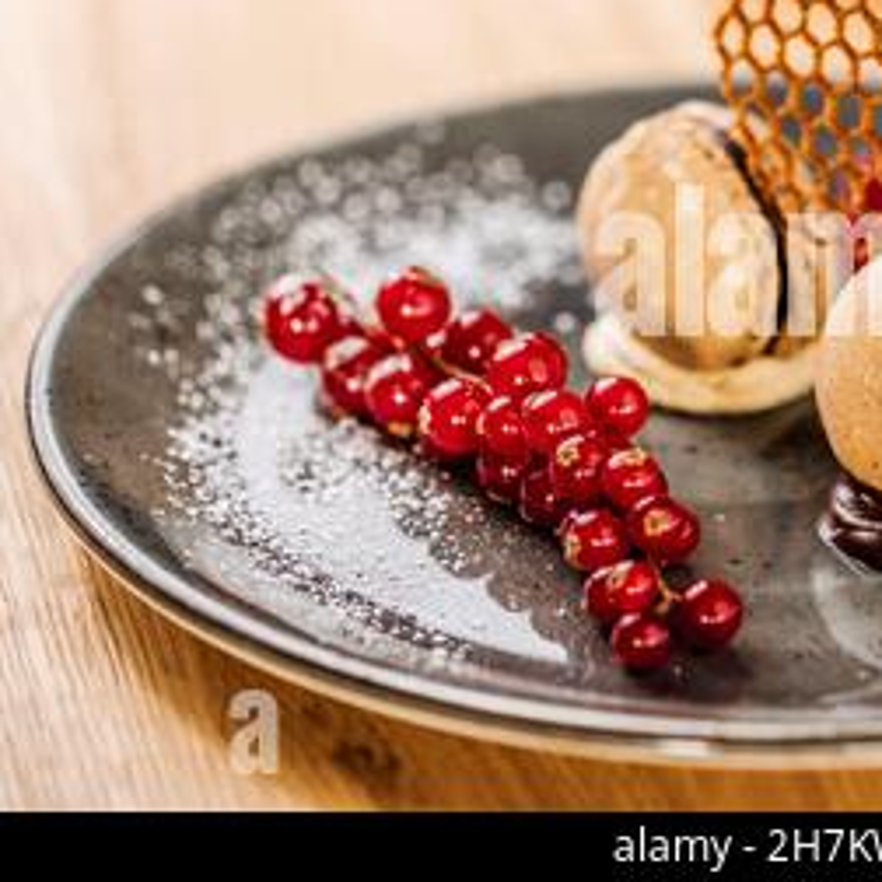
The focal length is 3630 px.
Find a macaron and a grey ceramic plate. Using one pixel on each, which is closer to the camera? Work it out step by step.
Macaron: at (694, 271), depth ≈ 57.1 cm
Grey ceramic plate: at (817, 635), depth ≈ 50.2 cm
Comparison: 50.2 < 57.1
Closer: grey ceramic plate
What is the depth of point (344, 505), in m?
0.53
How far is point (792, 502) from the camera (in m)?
0.54
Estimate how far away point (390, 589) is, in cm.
51.0
